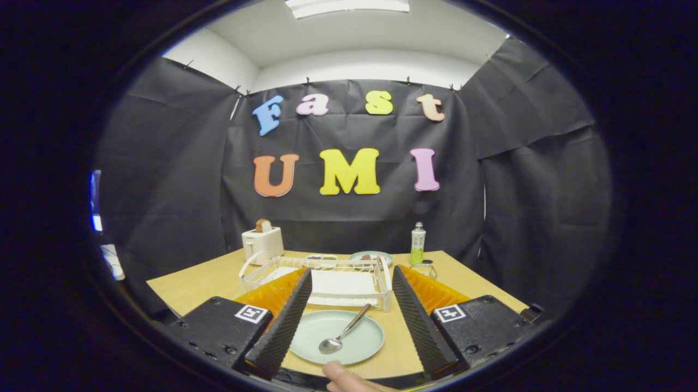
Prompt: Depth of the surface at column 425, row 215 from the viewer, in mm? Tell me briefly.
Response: Looks like 995 mm.

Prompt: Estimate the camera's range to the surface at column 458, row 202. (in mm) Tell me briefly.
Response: About 991 mm.

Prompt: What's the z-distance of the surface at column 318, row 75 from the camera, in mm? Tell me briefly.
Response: Approximately 1082 mm.

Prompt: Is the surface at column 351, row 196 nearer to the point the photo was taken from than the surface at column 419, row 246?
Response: no

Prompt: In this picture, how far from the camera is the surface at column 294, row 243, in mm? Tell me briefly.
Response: Roughly 987 mm from the viewpoint.

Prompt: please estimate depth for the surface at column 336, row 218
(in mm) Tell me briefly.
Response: About 999 mm.

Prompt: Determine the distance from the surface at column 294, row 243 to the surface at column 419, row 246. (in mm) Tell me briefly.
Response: The distance is about 705 mm.

